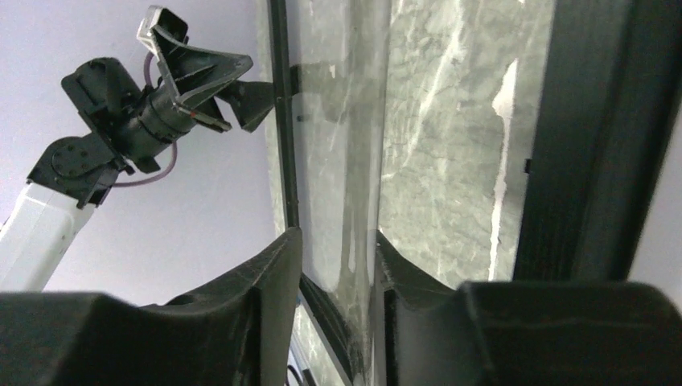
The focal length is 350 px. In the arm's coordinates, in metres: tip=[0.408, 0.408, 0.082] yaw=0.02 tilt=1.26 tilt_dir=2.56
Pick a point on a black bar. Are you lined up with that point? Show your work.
Black bar: pixel (610, 104)
Where the gripper would land if lowered vertically: (456, 215)
Offset right in the picture ≈ 0.077 m
Offset up in the picture ≈ 0.057 m
Picture right, in the arm's axes = (cos(yaw), sin(yaw)) = (cos(0.02), sin(0.02)) = (1.000, 0.020)
Picture up, in the arm's axes = (-sin(yaw), cos(yaw)) = (-0.020, 1.000)
Move = offset right × picture right + offset up × picture up = 0.077 × (1.000, 0.020) + 0.057 × (-0.020, 1.000) = (0.076, 0.059) m
Goal = tip + move = (0.408, 0.408) + (0.076, 0.059) = (0.484, 0.467) m
Distance to move = √(0.076² + 0.059²) = 0.096 m
Lined up (within 0.02 m)? 0.096 ≥ 0.02, so no
